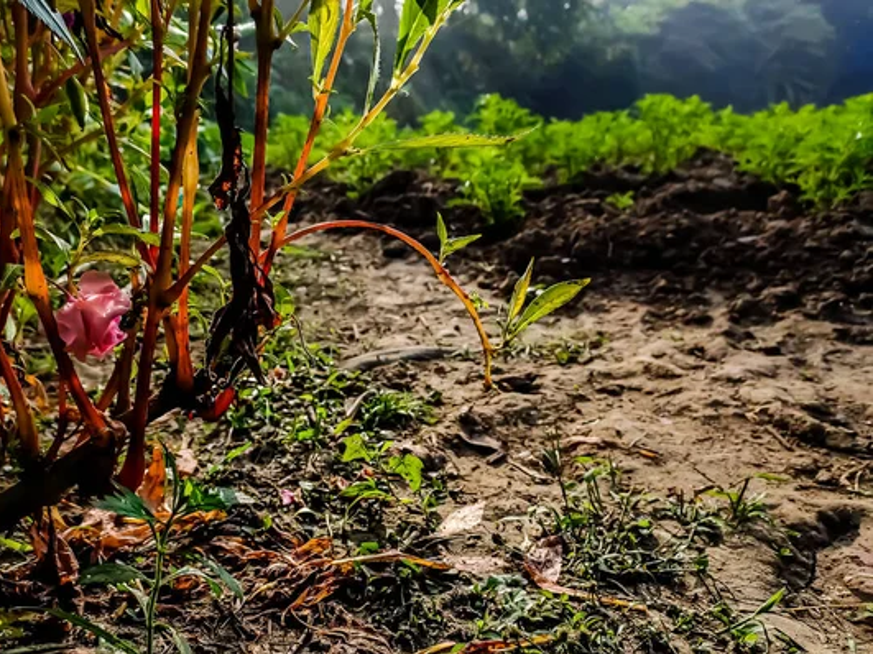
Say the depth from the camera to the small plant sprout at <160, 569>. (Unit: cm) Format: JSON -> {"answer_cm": 44.1}
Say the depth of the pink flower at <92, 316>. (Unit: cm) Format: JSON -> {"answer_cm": 46.9}
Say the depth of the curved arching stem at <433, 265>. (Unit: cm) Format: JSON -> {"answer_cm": 47.9}
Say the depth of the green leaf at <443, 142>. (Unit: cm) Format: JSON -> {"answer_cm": 43.7}
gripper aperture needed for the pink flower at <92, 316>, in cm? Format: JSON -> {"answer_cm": 4.4}
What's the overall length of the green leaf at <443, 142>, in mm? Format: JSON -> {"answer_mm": 79}
